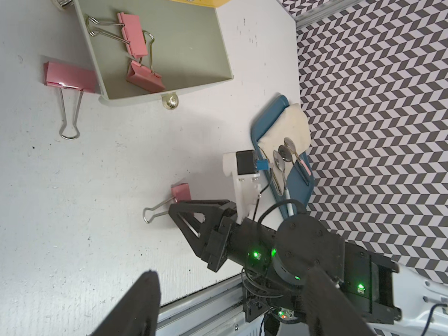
State the gripper-frame displacement from the fingertips to the corner clip seen at (70, 78).
Answer:
left 0.176 meters, up 0.006 meters and forward 0.231 meters
What is the depth gap between the gripper fingertips and the tilted pink clip seen at (144, 76), along the approach direction only?
Answer:
0.282 meters
Are my finger tips less than 0.14 meters off from the flat pink clip seen at (133, 34)? (Y/N)
Answer:
N
Is the tilted pink clip seen at (144, 76) on the left or right of the gripper as seen in the photo?
Answer:
left
